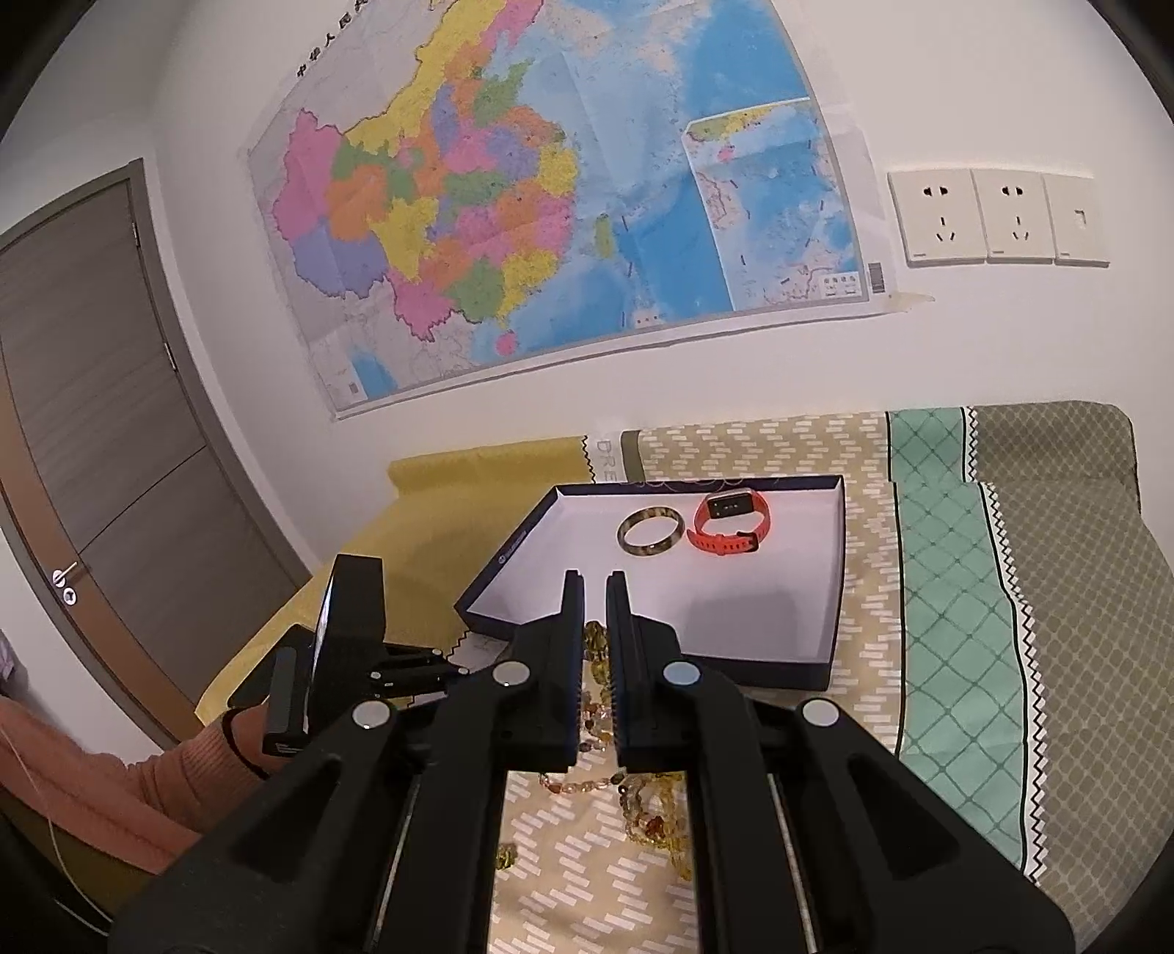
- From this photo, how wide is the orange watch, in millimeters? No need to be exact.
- about 69 mm
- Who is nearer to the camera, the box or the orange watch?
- the box
